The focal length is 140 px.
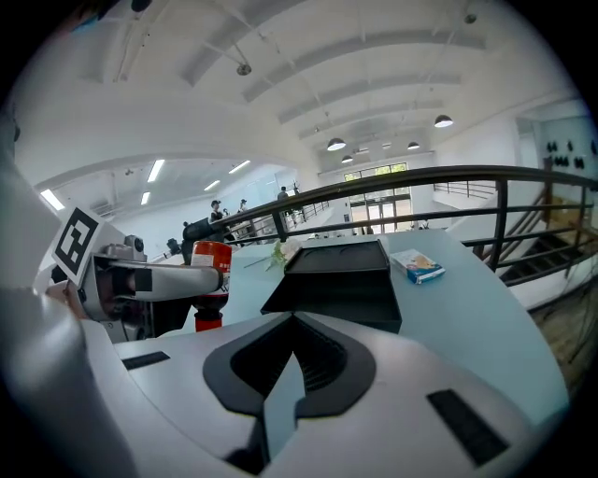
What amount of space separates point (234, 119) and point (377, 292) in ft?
11.812

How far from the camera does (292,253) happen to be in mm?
539

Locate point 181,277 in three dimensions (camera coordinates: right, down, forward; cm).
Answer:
(-10.0, 3.1, 10.3)

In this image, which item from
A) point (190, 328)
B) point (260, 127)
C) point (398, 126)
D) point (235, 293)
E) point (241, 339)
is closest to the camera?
point (241, 339)

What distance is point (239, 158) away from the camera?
2600 millimetres

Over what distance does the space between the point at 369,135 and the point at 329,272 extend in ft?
19.777

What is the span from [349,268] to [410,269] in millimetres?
168

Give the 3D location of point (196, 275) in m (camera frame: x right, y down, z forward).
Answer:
(-0.091, 0.031, 0.113)

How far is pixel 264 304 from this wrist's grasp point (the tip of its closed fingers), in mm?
183

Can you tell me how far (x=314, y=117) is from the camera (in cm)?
330.0

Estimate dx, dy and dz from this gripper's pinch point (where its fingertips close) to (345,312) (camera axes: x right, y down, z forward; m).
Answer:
(0.110, 0.092, 0.161)

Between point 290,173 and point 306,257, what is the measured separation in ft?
16.403

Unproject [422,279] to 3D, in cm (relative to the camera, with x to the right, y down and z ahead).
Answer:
(28.3, 8.3, 24.7)

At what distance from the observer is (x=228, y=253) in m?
0.151

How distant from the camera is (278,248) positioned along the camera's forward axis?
23.23 inches

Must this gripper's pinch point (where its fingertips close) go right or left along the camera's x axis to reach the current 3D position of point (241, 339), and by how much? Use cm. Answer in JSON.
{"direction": "left", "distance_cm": 2.2}

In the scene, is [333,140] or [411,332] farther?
[333,140]

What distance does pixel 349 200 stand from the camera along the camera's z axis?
5.781 m

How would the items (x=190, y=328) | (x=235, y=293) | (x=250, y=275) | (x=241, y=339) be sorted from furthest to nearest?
(x=250, y=275)
(x=235, y=293)
(x=190, y=328)
(x=241, y=339)

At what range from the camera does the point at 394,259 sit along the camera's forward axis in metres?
0.356

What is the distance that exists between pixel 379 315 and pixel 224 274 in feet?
0.903

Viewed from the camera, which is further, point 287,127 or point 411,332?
point 287,127

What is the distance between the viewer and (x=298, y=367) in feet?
0.593

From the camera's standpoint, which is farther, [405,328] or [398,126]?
[398,126]

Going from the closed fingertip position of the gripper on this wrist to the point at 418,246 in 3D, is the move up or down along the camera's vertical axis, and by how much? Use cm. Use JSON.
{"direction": "up", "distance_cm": 3.8}

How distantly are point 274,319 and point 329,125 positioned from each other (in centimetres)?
536.7

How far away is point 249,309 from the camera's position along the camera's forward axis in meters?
0.349
